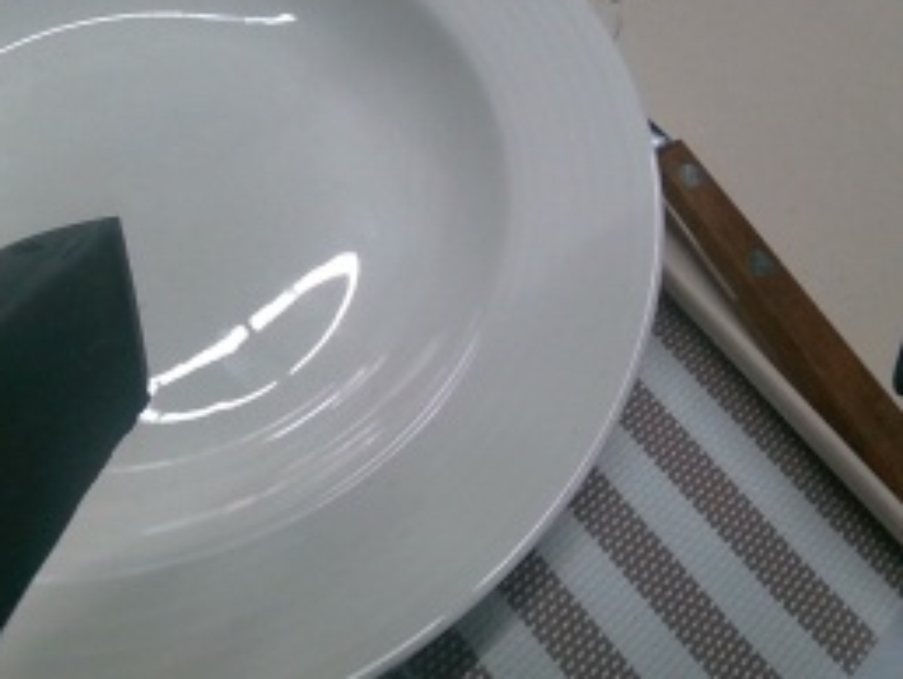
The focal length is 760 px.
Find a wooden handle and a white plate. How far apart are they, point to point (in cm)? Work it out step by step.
Wooden handle: at (799, 341), depth: about 17.1 cm
White plate: at (306, 78), depth: about 18.7 cm
Difference across the image: about 13.2 cm
Depth difference = 18.7 - 17.1 = 1.6 cm
Total distance = sqrt(difference across the image^2 + depth difference^2) = sqrt(13.2^2 + 1.6^2) = 13.3 cm
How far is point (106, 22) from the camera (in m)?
0.183
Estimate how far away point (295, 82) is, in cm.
18.6
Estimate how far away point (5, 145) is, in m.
0.168
